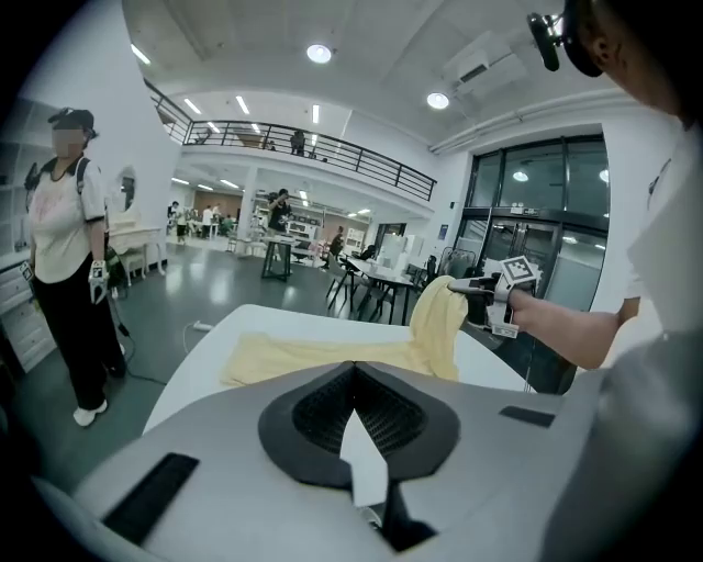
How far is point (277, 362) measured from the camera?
388 mm

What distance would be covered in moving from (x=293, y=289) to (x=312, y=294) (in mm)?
361

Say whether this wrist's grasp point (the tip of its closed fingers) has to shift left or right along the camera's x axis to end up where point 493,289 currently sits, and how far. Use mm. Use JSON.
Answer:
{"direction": "right", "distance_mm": 292}

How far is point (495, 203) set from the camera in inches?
124.43

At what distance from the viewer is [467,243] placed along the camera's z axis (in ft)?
12.81

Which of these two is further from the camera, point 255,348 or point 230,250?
point 230,250

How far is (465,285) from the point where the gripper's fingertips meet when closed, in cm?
33.7

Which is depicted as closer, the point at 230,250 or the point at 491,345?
the point at 491,345

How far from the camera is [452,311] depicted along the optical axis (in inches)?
13.39

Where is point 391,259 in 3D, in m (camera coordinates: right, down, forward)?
(1.471, -0.808, 6.277)

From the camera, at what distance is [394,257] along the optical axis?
20.021ft

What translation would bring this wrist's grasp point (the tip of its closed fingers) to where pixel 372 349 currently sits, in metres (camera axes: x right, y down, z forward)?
(0.059, 0.183, 0.430)

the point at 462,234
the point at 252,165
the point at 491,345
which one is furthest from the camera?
the point at 462,234

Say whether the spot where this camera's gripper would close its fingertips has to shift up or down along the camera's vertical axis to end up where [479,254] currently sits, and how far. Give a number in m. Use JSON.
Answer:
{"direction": "up", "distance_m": 0.702}

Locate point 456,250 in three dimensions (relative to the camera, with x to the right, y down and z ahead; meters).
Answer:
(2.707, -0.784, 3.936)

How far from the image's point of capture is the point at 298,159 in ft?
11.93

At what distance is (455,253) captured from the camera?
12.956 feet

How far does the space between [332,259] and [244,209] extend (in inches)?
128.90

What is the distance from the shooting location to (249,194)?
3.65m

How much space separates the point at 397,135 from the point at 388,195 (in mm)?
2183

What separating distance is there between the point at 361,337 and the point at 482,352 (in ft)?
2.06

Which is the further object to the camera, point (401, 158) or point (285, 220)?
point (401, 158)

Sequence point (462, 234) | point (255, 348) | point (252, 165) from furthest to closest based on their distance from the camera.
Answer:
1. point (462, 234)
2. point (252, 165)
3. point (255, 348)

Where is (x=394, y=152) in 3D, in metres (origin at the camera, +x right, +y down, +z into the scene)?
(1.301, -4.045, 4.379)

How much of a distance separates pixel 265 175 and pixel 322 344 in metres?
5.81

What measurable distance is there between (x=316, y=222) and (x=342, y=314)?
331.8 centimetres

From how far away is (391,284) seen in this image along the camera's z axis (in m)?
2.01
